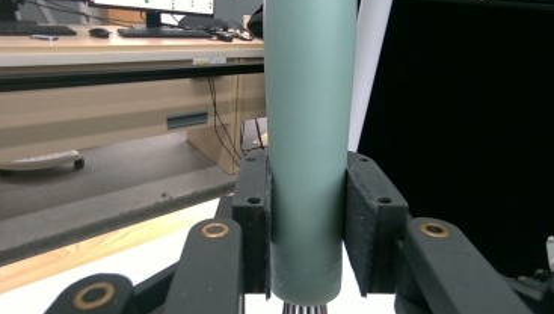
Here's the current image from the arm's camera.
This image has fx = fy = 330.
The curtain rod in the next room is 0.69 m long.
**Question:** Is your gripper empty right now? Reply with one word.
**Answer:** No

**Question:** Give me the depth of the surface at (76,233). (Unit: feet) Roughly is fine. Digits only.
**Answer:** 4

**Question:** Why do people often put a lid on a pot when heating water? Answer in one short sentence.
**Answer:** A lid traps heat and steam so the water boils faster.

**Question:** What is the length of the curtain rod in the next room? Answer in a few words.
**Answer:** It is 0.69 m long.

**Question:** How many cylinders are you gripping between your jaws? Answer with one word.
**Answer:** One

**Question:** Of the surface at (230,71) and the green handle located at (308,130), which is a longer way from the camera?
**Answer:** surface at (230,71)

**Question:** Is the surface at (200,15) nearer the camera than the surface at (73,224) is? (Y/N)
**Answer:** N

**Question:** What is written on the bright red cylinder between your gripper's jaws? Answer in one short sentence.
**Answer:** The cylinder between the jaws is pale green, not bright red, and no writing is visible on it.

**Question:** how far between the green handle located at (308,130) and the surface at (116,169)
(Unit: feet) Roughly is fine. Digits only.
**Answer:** 6

